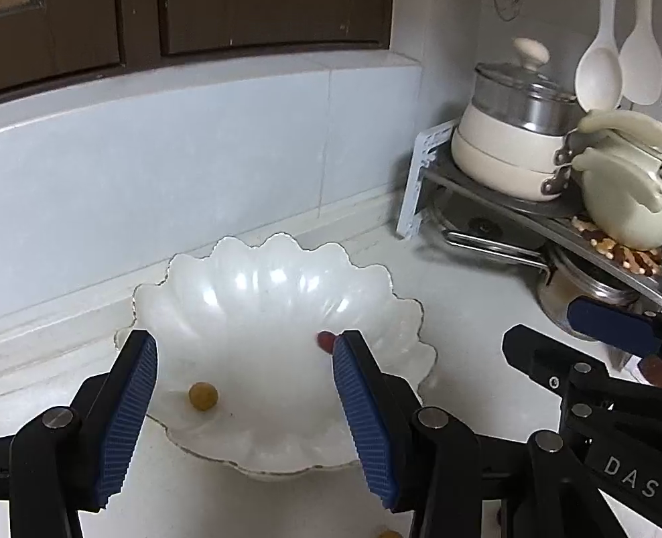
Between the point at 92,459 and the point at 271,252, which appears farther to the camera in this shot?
the point at 271,252

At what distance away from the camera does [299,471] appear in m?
0.264

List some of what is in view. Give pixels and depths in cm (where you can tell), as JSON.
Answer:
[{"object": "yellow-brown fruit", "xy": [204, 396], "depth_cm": 34.4}, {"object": "small red fruit", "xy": [324, 340]}, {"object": "white scalloped bowl", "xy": [262, 289], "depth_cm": 46.7}]

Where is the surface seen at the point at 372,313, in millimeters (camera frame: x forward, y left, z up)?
(439, -45, -48)

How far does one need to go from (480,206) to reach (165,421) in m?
0.592

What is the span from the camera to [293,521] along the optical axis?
291 mm

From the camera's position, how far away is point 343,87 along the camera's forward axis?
467 millimetres

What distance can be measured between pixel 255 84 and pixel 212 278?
0.700 ft

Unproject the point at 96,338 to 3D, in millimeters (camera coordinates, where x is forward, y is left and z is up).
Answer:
(393, 251, -81)

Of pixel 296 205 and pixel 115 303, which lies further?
pixel 296 205

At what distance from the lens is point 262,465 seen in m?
0.273

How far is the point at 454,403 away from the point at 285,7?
19.14 inches

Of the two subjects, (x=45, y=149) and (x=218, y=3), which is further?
(x=218, y=3)

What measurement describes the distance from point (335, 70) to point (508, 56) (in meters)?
0.348

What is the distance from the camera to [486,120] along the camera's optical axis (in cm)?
46.9

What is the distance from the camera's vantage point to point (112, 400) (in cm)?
7.9

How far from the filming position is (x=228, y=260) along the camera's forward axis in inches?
17.78

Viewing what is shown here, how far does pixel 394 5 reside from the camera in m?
0.530
